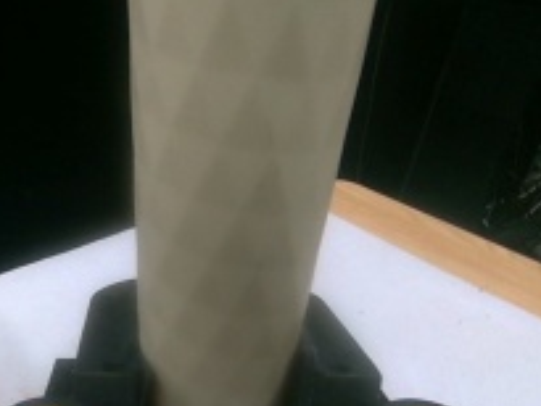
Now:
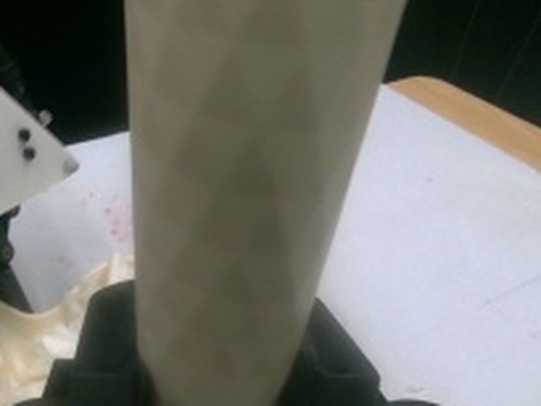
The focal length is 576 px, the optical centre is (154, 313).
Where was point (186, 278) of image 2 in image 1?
moved
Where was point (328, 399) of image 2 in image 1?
on the gripper
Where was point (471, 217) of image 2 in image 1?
[417, 360]
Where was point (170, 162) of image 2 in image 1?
moved
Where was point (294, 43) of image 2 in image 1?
moved
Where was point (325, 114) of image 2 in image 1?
moved
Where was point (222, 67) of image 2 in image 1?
moved
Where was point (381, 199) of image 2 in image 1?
hidden
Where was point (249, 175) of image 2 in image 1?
moved
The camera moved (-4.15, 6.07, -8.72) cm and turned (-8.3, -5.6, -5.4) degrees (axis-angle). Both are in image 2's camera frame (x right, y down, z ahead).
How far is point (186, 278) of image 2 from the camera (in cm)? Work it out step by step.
In image 1: it moved, so can't triangulate
Depth ≈ 6.9 cm
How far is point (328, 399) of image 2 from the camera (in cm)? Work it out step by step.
In image 1: it moves with the camera, so can't triangulate
Depth ≈ 7.7 cm
